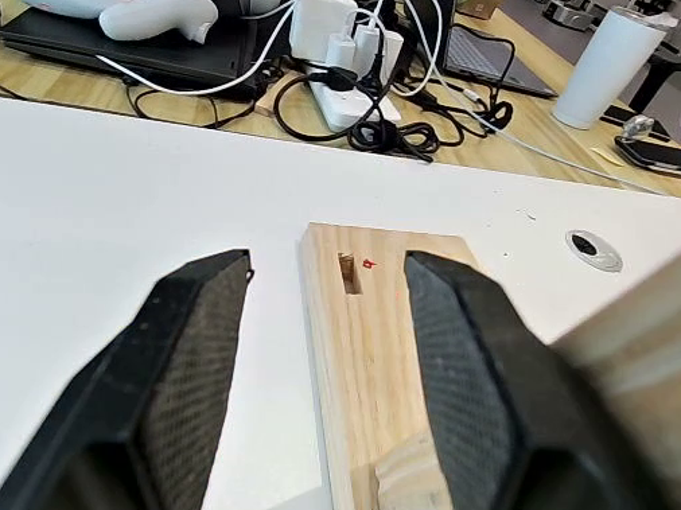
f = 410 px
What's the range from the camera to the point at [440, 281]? around 8.0 centimeters
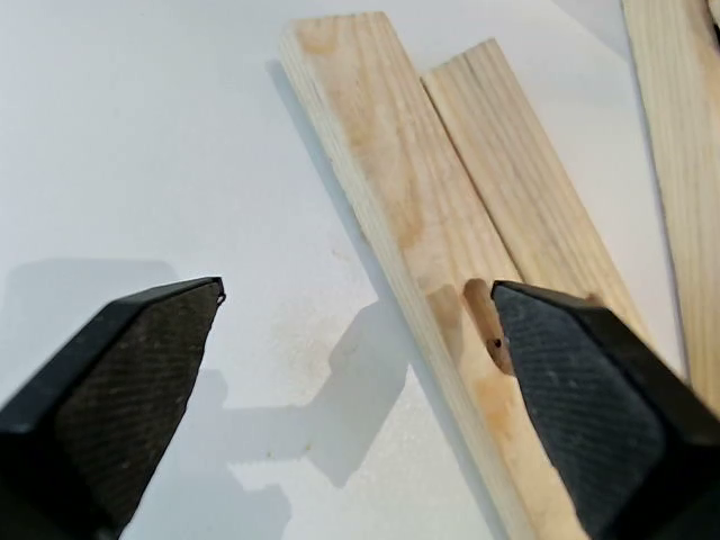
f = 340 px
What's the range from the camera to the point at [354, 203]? around 11.4 centimeters
